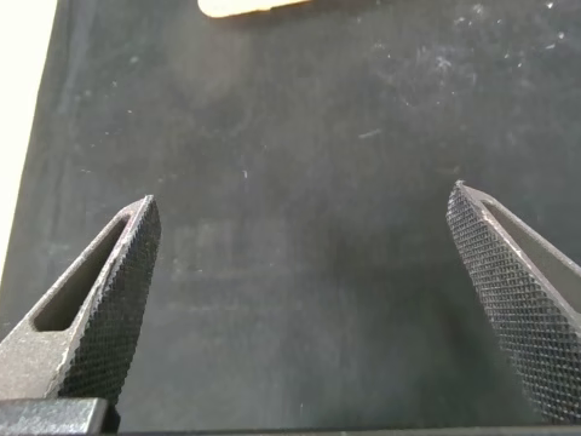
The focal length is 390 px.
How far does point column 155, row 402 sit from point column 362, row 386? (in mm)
138 millimeters.
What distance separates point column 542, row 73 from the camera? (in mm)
337 millimeters.
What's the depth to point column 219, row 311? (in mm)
278 millimeters.
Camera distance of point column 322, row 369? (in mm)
258 millimeters.
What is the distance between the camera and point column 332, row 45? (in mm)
381 millimeters.
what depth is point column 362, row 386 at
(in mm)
253 millimeters.
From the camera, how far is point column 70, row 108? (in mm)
390 millimeters.
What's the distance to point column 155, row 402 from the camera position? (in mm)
258 millimeters.
